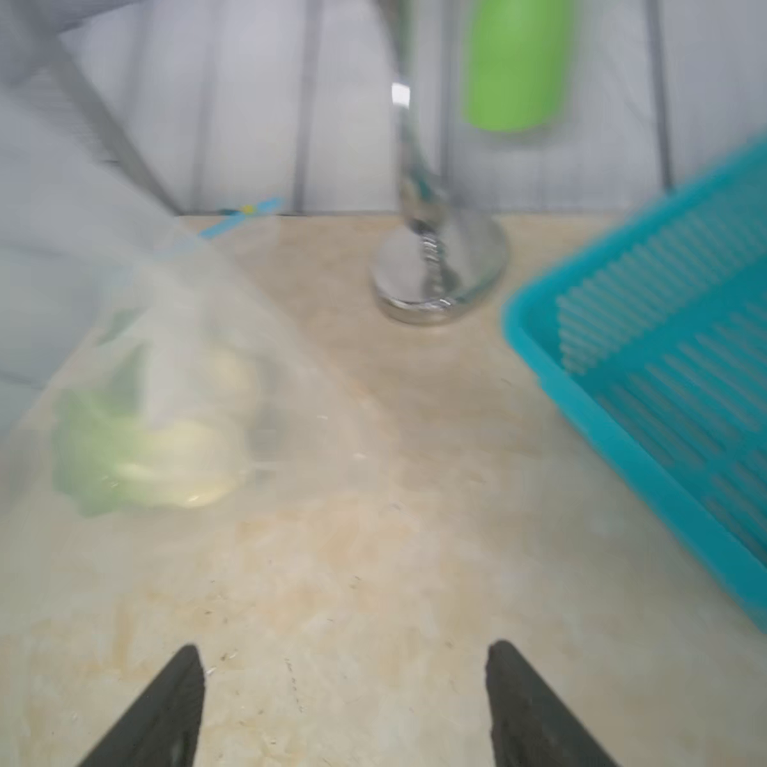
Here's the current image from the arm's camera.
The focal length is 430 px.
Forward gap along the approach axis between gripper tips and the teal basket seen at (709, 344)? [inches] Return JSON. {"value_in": 9.9}
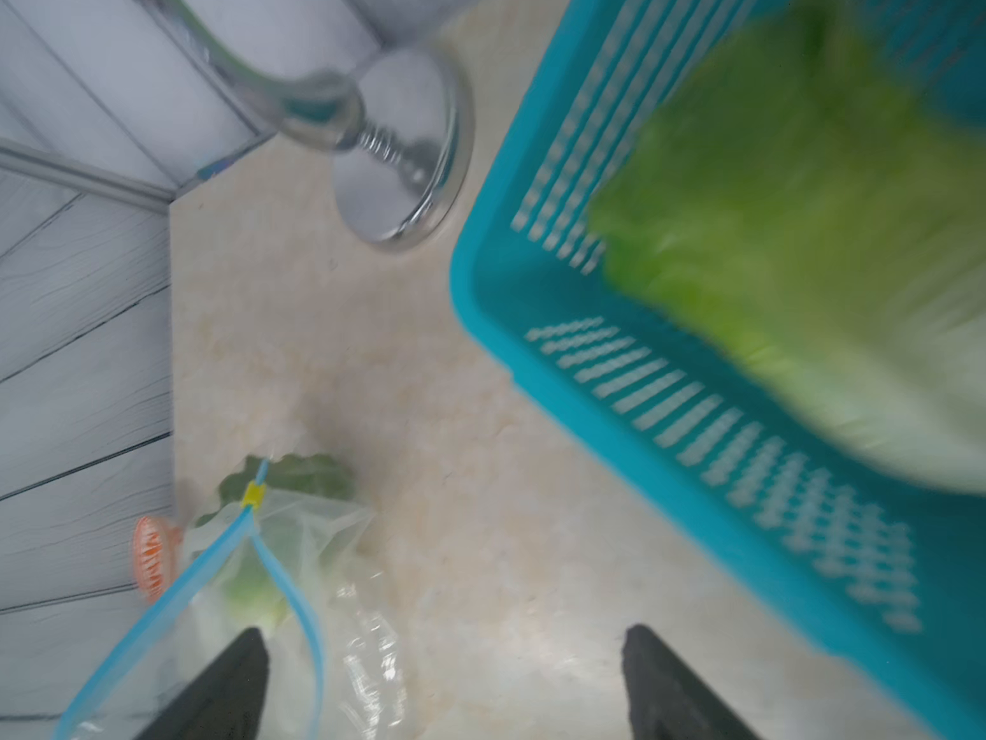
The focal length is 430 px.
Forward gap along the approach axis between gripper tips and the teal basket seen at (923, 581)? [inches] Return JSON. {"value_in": 1.9}
